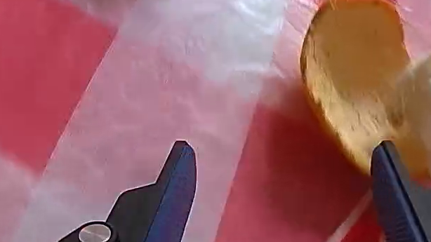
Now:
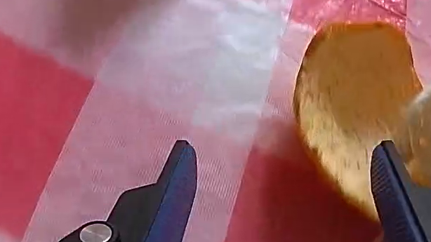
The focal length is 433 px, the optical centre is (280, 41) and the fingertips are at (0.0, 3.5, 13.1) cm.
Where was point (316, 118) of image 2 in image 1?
[318, 78]
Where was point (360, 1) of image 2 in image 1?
out of view
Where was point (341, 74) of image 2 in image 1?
[341, 42]
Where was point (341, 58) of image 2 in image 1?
[341, 28]
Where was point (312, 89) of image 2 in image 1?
[316, 52]
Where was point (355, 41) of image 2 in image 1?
[354, 16]
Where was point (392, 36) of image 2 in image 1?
[386, 14]
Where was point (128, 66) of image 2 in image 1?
[148, 22]
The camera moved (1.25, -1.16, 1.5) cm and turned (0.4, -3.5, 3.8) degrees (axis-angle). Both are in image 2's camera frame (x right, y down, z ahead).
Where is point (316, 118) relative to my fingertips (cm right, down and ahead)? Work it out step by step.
Match in image 1: (318, 78)
Lens distortion: small
Without the rotation = (318, 78) rotated by (-0.4, 3.5, -3.8) degrees = (347, 78)
Shift in y = 78 − 118 = -40 px
Pixels from centre = 78 − 41 = 37 px
Depth = (focal length × move down − pixels from centre × move ahead) ÷ shift = (433 × (-1.16) − 37 × 1.5) ÷ (-40) = (-502.28 − 55.5) ÷ (-40) = -557.78 ÷ (-40) = 13.9 cm
Right of the camera = (x − centre x) × depth ÷ focal length = (316 − 280) × 13.9 ÷ 433 = 1.2 cm
Down from the camera = (y − centre y) × depth ÷ focal length = (118 − 41) × 13.9 ÷ 433 = 2.5 cm
From the fingertips = (right, down, depth) − fingertips = (1.2, 2.5, 13.9) − (0.0, 3.5, 13.1) = (1.2, -1.0, 0.8) cm
Would the fingertips close on that exact spot? maybe
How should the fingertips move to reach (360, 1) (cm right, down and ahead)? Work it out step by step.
Match in image 1: out of view, so can't triangulate
Depth ≈ 19.5 cm
Right of the camera = (x − centre x) × depth ÷ focal length = (360 − 280) × 19.5 ÷ 433 = 3.6 cm
Down from the camera = (y − centre y) × depth ÷ focal length = (1 − 41) × 19.5 ÷ 433 = -1.8 cm
From the fingertips = (right, down, depth) − fingertips = (3.6, -1.8, 19.5) − (0.0, 3.5, 13.1) = (3.6, -5.3, 6.4) cm
Would the fingertips close on that exact spot? no
